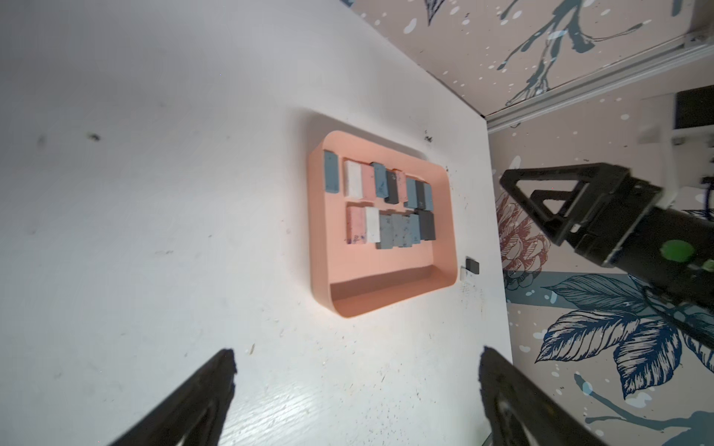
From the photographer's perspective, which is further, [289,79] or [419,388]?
[419,388]

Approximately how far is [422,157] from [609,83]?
1.731 ft

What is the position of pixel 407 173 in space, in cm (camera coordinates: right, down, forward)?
(8.6, -6.9, 41.4)

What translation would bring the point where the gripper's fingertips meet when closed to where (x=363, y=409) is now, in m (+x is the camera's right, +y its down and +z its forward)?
(0.009, 0.166, 0.207)

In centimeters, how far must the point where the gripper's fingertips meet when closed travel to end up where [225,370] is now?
4.7

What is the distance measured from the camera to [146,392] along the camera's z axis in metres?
0.17

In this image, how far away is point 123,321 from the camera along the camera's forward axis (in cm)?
17.1

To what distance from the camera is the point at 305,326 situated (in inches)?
10.36

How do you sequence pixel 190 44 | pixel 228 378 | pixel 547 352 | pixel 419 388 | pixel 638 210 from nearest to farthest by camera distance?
pixel 228 378 < pixel 638 210 < pixel 190 44 < pixel 419 388 < pixel 547 352

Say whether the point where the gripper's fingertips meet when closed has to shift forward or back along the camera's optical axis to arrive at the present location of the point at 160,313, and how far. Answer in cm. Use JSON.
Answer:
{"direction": "forward", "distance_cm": 9.0}

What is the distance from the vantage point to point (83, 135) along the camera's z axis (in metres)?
0.17

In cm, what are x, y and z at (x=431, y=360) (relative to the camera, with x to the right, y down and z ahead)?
(12.5, 21.9, 41.1)

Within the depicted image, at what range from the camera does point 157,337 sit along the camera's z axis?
0.18m

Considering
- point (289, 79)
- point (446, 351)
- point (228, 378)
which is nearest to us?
point (228, 378)

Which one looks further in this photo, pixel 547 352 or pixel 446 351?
pixel 547 352

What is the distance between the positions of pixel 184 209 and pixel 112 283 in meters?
0.06

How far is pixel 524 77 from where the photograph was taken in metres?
0.61

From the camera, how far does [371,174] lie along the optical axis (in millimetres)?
348

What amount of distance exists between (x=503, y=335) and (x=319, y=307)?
0.57m

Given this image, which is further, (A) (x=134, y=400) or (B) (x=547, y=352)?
(B) (x=547, y=352)

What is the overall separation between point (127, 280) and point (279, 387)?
153 millimetres

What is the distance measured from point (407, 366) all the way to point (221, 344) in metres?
0.27

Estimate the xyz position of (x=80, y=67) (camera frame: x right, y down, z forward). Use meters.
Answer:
(-0.189, -0.097, 0.172)

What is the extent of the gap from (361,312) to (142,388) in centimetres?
18.2

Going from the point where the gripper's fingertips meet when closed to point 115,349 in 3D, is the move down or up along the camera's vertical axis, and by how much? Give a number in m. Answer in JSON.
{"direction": "down", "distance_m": 0.032}

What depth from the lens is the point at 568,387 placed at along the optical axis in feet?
2.02

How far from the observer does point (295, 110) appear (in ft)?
0.94
